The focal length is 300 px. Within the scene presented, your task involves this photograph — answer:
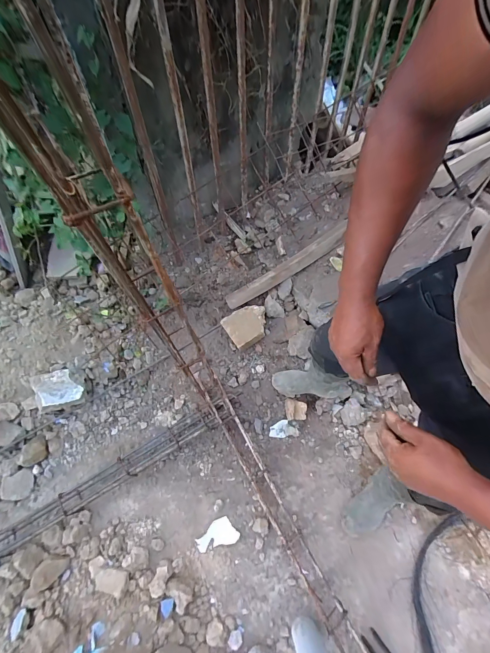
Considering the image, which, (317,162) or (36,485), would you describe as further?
(317,162)

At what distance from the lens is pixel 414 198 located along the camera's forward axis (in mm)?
369

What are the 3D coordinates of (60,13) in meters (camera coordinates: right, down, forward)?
(-0.466, -0.792, 0.763)

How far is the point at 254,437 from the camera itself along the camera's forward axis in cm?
116.9

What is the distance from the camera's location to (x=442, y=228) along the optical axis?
3.811ft

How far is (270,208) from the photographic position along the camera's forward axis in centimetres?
144.9

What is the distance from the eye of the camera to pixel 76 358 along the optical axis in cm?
122.1

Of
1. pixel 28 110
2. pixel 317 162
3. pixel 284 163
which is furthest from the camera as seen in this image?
pixel 317 162

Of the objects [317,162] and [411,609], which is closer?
[411,609]

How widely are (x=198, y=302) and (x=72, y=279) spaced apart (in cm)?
59.7

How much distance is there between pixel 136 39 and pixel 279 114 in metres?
0.674

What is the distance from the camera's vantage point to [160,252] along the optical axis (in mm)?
1425

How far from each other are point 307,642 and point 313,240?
127.8 cm

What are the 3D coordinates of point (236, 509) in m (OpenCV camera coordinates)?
(-0.029, 0.644, 1.060)

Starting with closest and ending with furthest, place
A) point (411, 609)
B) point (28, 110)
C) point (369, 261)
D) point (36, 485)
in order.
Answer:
point (369, 261) < point (28, 110) < point (411, 609) < point (36, 485)

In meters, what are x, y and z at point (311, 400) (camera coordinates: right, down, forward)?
(0.273, 0.302, 1.239)

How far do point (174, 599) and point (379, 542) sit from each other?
68.0 centimetres

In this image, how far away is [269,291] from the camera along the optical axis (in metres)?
1.339

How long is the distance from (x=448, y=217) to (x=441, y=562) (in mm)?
1204

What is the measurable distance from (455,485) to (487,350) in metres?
0.166

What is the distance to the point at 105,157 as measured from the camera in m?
0.284

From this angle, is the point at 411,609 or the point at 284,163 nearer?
the point at 411,609

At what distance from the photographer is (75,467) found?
114.9 centimetres
